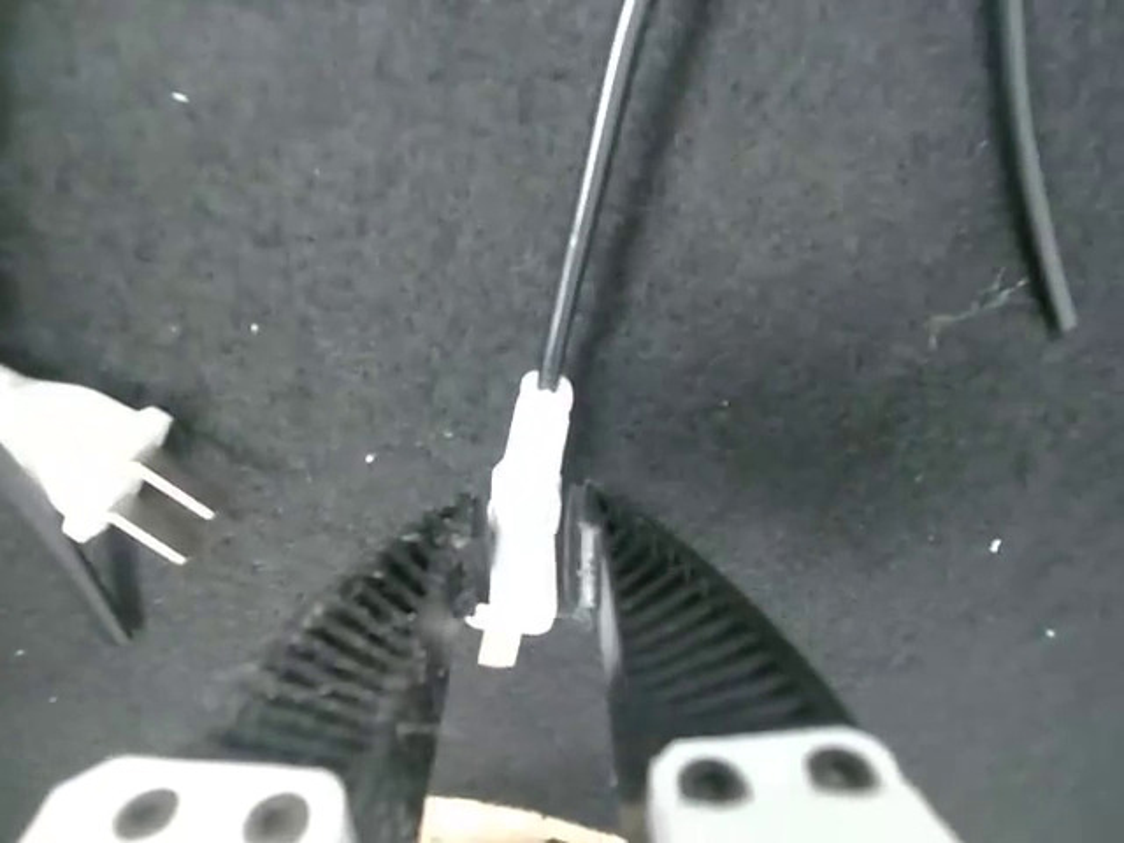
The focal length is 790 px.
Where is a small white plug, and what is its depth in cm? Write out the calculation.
Position in the image: (524, 508)
Opposite edges: (489, 516), (557, 526)
Span in pixels = sqrt((557 - 489)^2 + (526 - 516)^2) = 69 px
True span ≈ 1.1 cm
Depth = focal length * true span / span in pixels = 790 * 1.1 / 69 = 12.6 cm
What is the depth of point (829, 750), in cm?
7.9
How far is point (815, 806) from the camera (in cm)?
7.3
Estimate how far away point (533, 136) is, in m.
0.105
